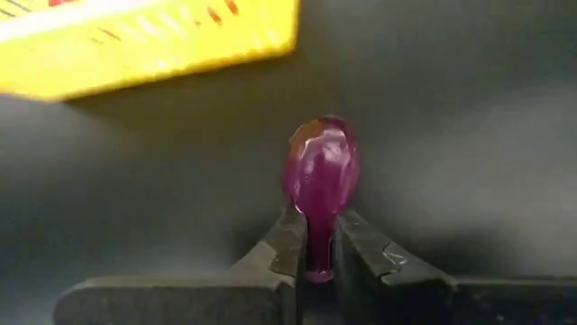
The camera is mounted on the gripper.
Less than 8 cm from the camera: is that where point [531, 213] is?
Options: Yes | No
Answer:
No
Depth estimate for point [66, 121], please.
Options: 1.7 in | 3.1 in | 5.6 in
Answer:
5.6 in
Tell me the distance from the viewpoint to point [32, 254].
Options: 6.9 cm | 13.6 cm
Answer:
13.6 cm
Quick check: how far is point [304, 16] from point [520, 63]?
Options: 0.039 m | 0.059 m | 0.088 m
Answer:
0.088 m
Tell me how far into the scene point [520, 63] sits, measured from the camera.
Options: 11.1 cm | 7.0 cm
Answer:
11.1 cm
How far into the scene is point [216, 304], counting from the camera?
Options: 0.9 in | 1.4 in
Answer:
1.4 in
